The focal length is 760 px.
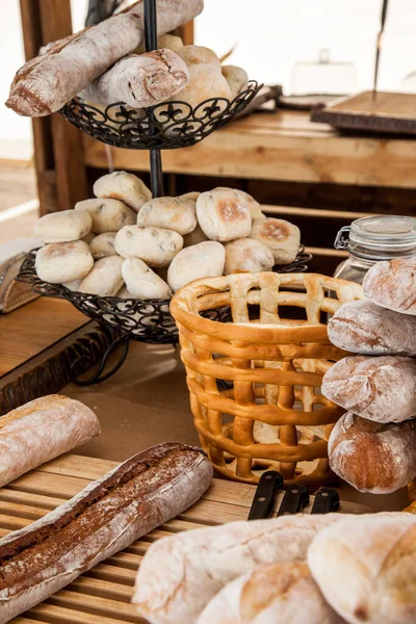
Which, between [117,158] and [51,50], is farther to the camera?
[117,158]

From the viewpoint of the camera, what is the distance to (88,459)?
0.94 metres

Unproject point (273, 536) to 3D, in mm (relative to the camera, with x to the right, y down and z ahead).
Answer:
(42, 145, 493)

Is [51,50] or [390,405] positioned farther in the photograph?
[51,50]

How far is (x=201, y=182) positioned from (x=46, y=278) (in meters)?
1.27

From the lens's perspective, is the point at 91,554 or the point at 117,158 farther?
the point at 117,158

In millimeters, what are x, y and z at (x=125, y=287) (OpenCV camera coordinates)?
(-120, -36, 1105)

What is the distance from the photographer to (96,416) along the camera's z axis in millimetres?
1017

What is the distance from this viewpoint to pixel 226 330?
2.68ft

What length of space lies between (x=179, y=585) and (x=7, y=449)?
451mm

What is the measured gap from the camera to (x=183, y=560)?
19.1 inches

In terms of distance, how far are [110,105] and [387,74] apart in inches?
131

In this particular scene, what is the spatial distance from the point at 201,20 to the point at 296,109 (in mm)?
2273

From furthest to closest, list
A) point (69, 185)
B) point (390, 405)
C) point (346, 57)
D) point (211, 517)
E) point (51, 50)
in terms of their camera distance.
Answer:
point (346, 57)
point (69, 185)
point (51, 50)
point (211, 517)
point (390, 405)

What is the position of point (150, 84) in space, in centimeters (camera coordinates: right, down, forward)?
(-7, -28, 95)

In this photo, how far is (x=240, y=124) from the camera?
2086mm

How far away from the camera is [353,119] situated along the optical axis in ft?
6.17

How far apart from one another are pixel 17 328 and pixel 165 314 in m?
0.37

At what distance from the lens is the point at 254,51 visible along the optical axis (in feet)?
13.9

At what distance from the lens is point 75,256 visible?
3.53 feet

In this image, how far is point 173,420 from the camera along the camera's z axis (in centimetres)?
109

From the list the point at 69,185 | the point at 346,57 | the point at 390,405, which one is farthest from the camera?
the point at 346,57

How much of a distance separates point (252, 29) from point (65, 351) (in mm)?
3447
